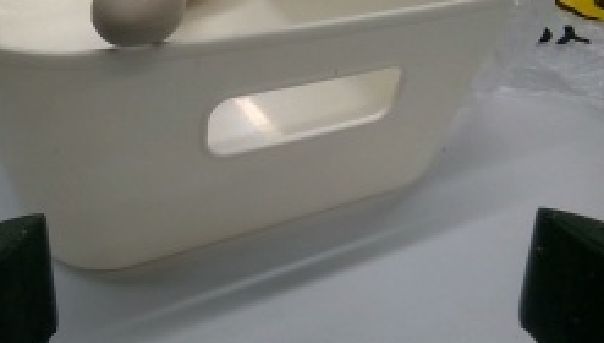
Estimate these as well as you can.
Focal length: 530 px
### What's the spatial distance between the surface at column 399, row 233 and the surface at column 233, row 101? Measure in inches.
4.4 in

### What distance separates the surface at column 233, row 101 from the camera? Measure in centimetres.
28.2 cm

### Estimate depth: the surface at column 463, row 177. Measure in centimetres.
26.8 cm

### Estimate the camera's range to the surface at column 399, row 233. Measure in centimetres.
23.2 cm

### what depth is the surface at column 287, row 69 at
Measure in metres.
0.157 m

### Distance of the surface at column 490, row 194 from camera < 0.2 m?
no

